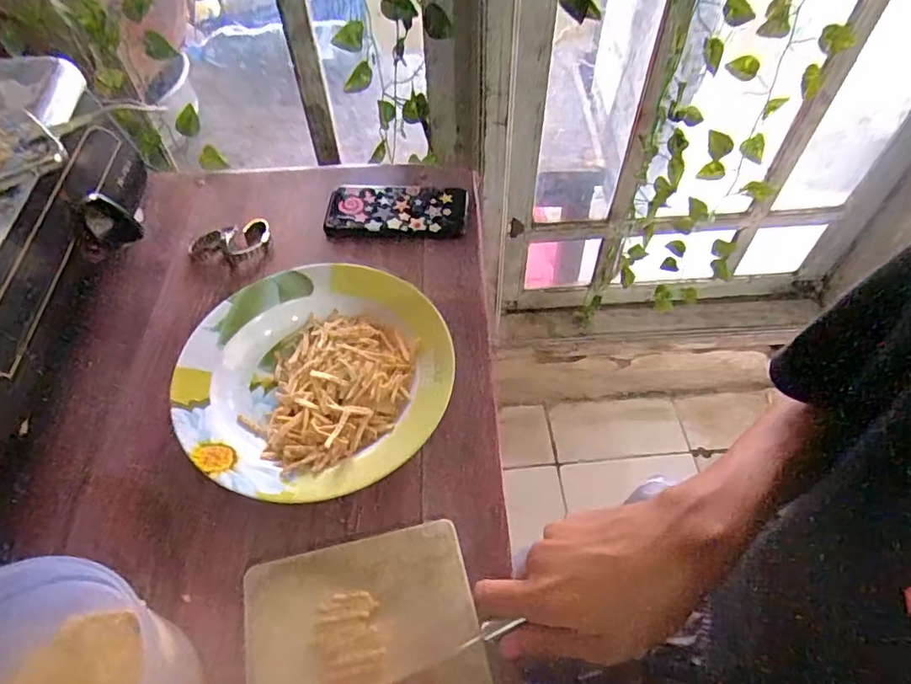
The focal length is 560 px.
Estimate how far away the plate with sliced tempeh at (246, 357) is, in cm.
46.8
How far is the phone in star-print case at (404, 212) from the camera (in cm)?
59.8
